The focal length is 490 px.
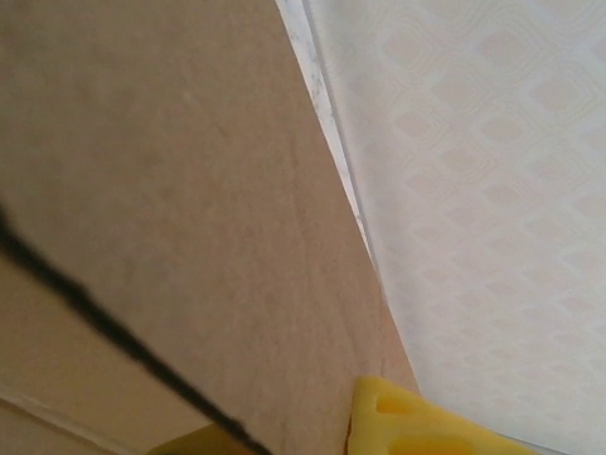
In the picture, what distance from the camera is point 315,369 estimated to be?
0.074 meters

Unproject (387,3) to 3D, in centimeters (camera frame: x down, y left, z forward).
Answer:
(-15.2, -5.8, 33.8)

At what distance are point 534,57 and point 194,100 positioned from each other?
31.2cm

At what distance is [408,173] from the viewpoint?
17.23 inches

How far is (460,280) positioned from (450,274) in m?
0.013

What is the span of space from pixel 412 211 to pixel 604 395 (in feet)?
1.066

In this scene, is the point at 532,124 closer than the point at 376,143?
Yes

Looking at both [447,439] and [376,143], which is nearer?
[447,439]

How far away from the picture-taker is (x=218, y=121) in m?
0.067

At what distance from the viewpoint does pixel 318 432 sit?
6.5 cm

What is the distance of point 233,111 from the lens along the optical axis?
0.072m

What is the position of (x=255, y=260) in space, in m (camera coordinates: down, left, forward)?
(0.004, 0.006, 0.068)

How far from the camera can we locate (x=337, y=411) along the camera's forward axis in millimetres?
74

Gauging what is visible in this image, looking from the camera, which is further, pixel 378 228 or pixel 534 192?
pixel 378 228

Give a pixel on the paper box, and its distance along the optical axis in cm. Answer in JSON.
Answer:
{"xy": [130, 143], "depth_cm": 5.1}

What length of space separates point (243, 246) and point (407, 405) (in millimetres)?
38

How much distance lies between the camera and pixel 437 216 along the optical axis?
0.457m

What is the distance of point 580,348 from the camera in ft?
1.616
